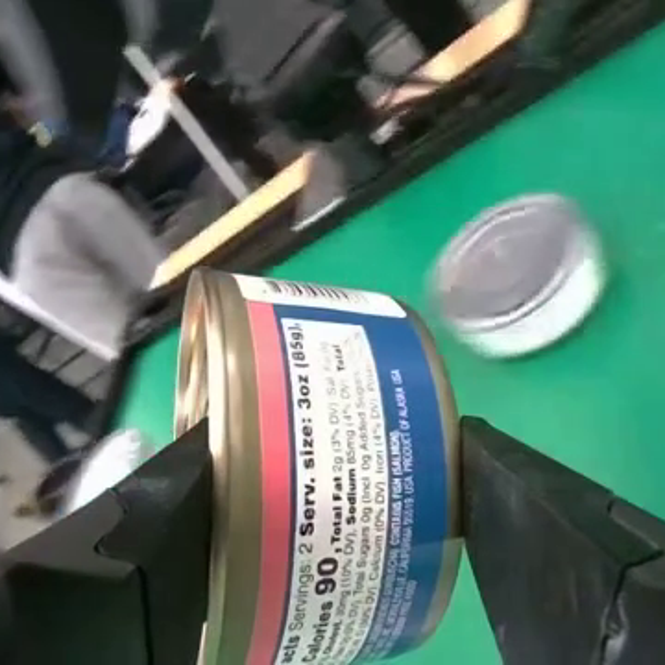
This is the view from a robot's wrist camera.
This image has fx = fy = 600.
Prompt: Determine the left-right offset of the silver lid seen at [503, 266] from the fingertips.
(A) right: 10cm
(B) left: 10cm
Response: A

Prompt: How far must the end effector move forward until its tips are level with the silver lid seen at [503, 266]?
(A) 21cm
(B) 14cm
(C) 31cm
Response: A

